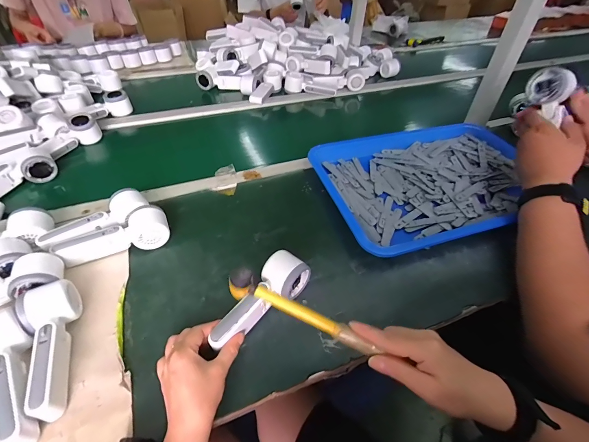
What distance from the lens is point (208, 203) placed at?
23.24 inches

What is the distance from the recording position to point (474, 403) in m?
0.28

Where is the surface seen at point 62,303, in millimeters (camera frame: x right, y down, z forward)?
(-303, 107, 392)

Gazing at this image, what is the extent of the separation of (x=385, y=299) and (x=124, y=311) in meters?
0.38

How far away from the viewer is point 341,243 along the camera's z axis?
523 millimetres

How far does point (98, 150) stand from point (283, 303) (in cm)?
73.3

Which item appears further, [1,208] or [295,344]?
[1,208]

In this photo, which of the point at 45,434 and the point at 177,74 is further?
the point at 177,74

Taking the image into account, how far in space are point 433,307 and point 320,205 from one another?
261 millimetres

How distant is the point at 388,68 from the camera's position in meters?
1.09

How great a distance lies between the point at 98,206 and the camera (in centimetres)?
58.3

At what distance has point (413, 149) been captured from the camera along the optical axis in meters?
0.73

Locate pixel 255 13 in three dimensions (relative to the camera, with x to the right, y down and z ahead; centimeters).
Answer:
(-21.5, -113.6, 164.4)

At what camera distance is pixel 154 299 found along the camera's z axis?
446 mm

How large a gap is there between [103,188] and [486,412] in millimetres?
948

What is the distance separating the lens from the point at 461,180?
2.095 ft

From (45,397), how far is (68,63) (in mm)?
1128

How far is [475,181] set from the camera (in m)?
0.64

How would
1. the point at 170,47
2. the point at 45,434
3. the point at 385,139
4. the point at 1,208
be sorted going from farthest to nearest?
the point at 170,47
the point at 385,139
the point at 1,208
the point at 45,434

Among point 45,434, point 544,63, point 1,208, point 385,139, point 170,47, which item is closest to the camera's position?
point 45,434

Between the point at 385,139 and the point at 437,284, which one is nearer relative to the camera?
the point at 437,284

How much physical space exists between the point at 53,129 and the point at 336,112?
82.3 cm

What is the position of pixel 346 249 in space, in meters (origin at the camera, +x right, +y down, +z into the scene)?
(0.090, 0.049, 0.516)
